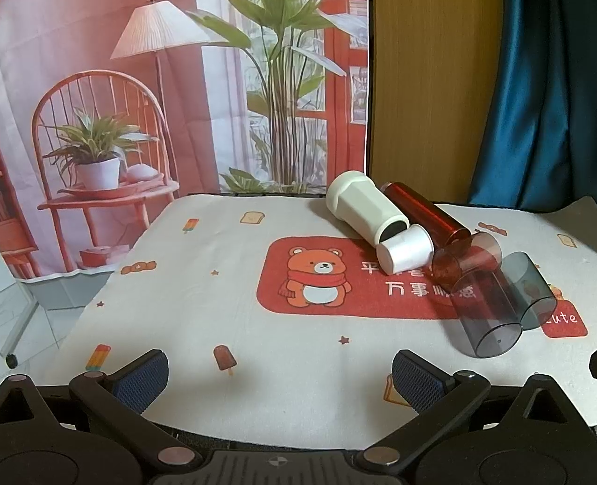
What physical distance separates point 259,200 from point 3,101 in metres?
0.783

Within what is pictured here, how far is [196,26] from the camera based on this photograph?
2.138 ft

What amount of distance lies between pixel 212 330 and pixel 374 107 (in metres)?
0.655

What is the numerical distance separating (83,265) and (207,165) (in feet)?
1.767

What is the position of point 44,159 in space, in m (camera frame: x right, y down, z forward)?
(-0.695, -0.247, 0.759)

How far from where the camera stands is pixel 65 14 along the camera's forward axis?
560 mm

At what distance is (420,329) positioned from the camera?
1.338 ft

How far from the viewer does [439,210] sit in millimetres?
547

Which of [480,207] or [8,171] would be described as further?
[8,171]

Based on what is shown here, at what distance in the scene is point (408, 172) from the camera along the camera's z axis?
81.1 cm

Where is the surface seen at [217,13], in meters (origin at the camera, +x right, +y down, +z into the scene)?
(-0.171, -0.516, 0.642)

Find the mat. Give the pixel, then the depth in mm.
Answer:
(238, 328), 414 mm

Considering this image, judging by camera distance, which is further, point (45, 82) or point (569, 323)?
point (45, 82)

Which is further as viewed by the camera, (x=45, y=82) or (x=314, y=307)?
(x=45, y=82)

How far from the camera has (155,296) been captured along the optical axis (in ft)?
1.509

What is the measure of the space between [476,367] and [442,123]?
53.5cm

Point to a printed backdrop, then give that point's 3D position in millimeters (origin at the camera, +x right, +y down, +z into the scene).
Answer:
(145, 71), at (-352, -411, 693)

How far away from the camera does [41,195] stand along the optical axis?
2.672 ft

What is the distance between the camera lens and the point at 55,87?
0.659 meters
